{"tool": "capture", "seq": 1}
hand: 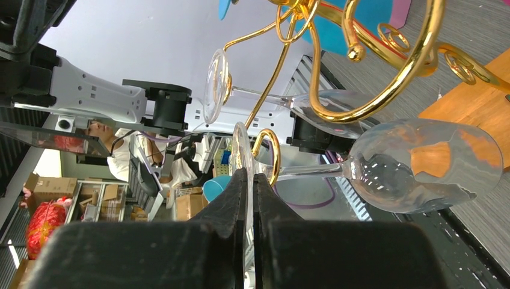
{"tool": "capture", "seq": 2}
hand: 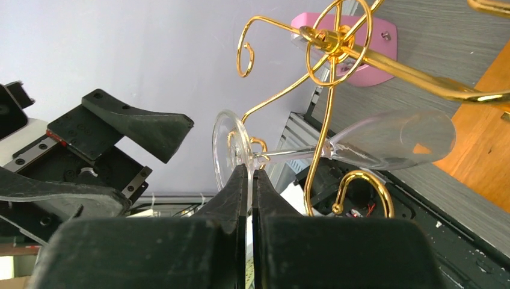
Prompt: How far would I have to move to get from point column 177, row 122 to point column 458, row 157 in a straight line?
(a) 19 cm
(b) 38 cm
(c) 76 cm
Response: b

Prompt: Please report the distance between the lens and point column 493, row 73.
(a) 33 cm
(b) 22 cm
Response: a

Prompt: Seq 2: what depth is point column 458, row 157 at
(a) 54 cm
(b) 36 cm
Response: b

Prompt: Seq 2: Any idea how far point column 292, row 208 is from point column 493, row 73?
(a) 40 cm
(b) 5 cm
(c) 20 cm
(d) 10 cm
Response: a

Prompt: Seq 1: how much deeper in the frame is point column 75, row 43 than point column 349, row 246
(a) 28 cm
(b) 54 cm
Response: b

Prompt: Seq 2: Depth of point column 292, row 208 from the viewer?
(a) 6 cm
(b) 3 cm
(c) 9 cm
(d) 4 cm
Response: c

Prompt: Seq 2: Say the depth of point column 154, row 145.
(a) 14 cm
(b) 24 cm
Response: b

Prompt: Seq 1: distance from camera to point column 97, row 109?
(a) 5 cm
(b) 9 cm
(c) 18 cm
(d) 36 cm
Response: d

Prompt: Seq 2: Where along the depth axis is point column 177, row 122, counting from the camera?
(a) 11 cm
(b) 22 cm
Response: b

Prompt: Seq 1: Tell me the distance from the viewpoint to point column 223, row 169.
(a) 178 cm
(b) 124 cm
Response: b

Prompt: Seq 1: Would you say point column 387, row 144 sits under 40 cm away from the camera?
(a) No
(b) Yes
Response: b

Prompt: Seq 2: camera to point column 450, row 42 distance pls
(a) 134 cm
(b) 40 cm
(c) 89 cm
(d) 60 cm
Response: b

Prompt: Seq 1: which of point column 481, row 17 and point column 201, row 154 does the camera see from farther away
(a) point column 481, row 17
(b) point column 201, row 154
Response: b

